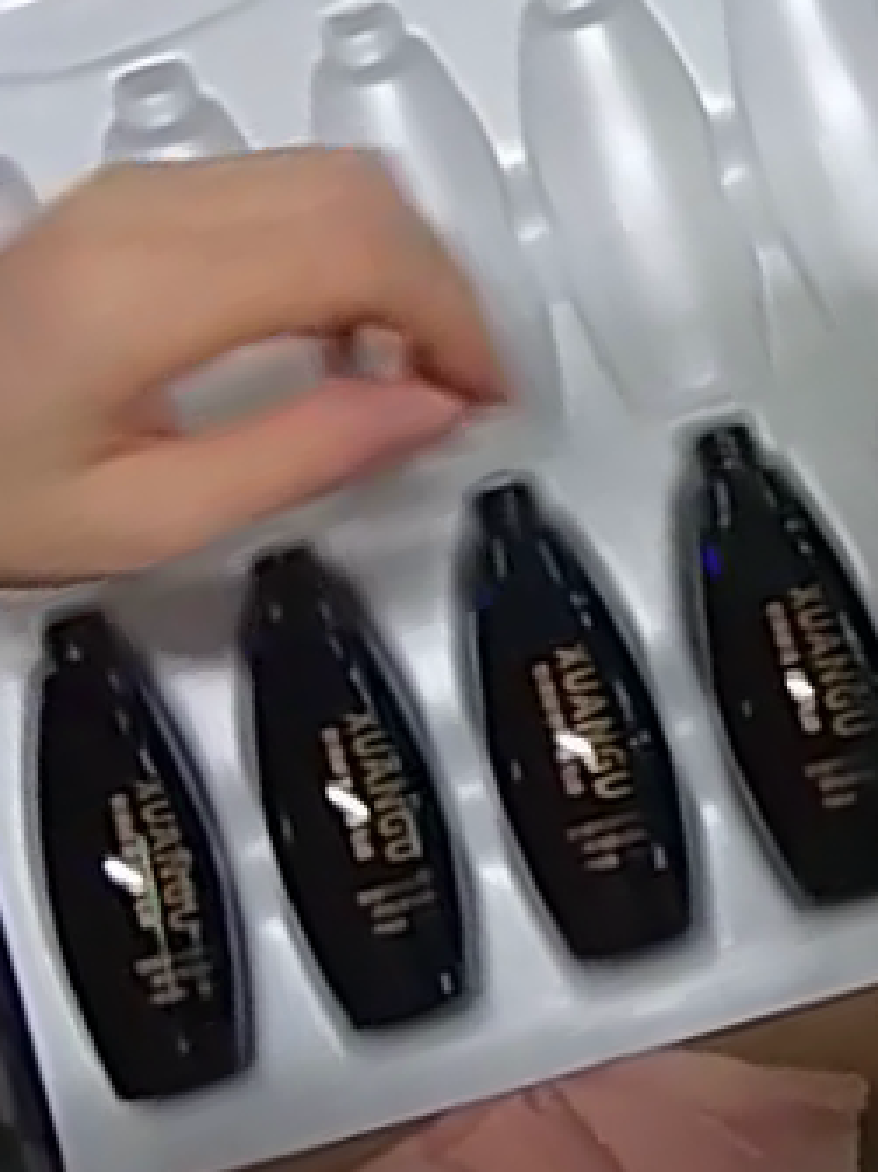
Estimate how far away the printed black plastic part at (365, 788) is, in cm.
41.8
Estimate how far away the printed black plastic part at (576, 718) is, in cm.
41.7
